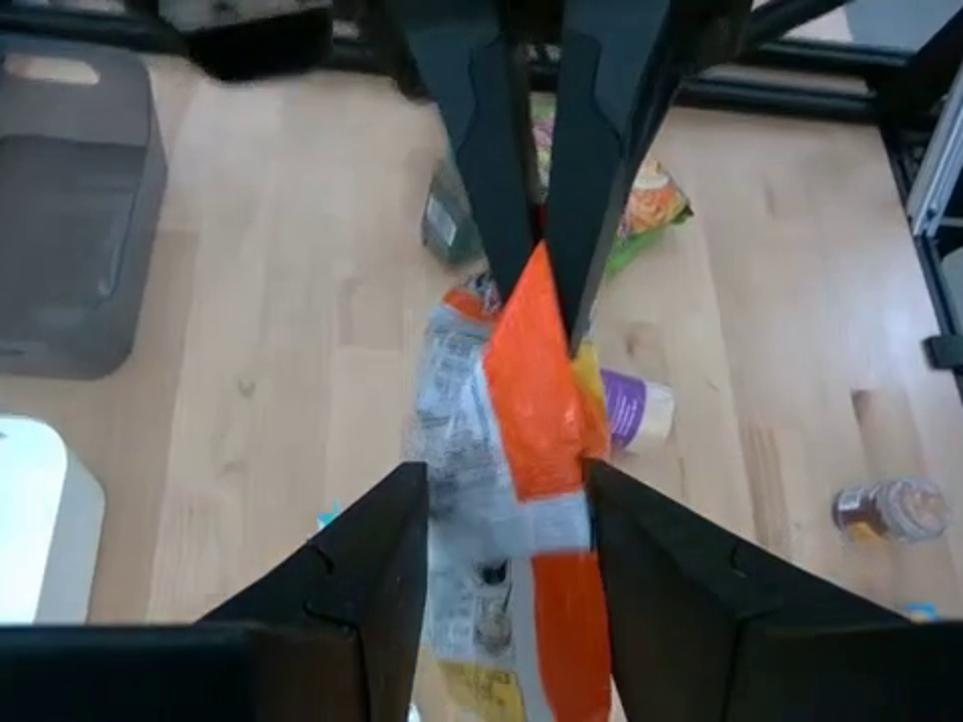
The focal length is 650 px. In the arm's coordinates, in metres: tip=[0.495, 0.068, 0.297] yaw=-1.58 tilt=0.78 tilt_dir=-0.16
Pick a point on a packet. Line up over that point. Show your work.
Packet: pixel (540, 402)
Going straight down, the gripper lands at: (494, 481)
Gap right in the picture ≈ 0.006 m
Gap up in the picture ≈ 0.011 m
Picture right, in the arm's axes = (cos(yaw), sin(yaw)) = (cos(-1.58), sin(-1.58)) = (-0.009, -1.000)
Picture up, in the arm's axes = (-sin(yaw), cos(yaw)) = (1.000, -0.009)
Move = gap right * picture right + gap up * picture up = 0.006 * (-0.009, -1.000) + 0.011 * (1.000, -0.009) = (0.011, -0.006) m
Target = tip + move = (0.495, 0.068) + (0.011, -0.006) = (0.506, 0.062) m
Length of the move = sqrt(0.011^2 + (-0.006)^2) = 0.013 m
Already lined up (within 0.02 m)? 0.013 < 0.02, so yes
